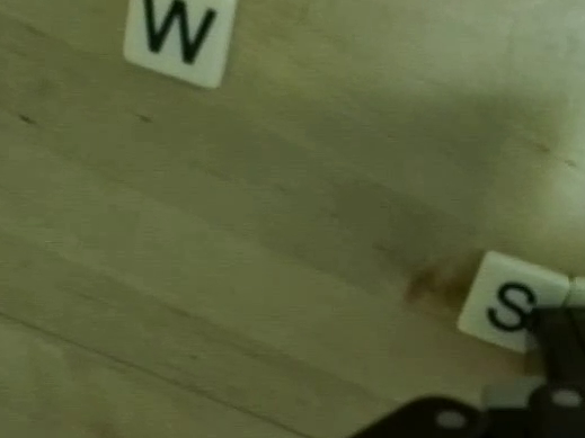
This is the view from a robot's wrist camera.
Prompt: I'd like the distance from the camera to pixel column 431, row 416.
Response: around 4.5 inches

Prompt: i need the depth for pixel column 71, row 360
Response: around 7.9 inches

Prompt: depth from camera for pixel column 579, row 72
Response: around 5.9 inches

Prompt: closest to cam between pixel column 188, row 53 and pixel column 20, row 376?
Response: pixel column 188, row 53

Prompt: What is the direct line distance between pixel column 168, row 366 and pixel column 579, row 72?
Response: around 4.4 inches

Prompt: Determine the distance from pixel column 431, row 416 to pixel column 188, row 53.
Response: around 3.3 inches

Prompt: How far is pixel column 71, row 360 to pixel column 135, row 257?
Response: around 1.3 inches

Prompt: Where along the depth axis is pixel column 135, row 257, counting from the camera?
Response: around 7.4 inches

